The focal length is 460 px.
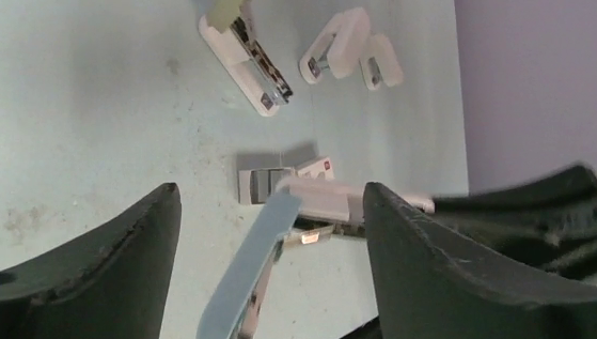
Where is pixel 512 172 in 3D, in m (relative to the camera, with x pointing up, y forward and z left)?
(-0.004, 0.835, -0.380)

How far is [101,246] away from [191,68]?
0.911 ft

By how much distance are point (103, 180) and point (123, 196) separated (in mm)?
18

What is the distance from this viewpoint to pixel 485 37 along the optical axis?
84.1 centimetres

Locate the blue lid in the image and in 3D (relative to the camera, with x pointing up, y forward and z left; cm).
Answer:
[250, 274], at (-5.0, 22.4, 2.3)

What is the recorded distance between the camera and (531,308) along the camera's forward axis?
5.4 cm

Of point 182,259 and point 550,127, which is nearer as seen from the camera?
point 182,259

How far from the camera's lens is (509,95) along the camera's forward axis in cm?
82.4

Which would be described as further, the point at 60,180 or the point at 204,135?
the point at 204,135

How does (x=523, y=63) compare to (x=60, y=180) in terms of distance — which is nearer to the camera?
(x=60, y=180)

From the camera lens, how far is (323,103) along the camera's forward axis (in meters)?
0.483

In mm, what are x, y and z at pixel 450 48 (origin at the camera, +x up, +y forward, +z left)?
(204, 771, -255)

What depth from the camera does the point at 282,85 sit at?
393 mm

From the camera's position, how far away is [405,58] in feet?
2.099

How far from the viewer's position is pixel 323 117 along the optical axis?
1.581ft

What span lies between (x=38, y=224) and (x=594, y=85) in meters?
0.807

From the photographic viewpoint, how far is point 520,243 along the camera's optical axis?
30.2cm

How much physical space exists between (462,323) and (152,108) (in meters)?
0.288
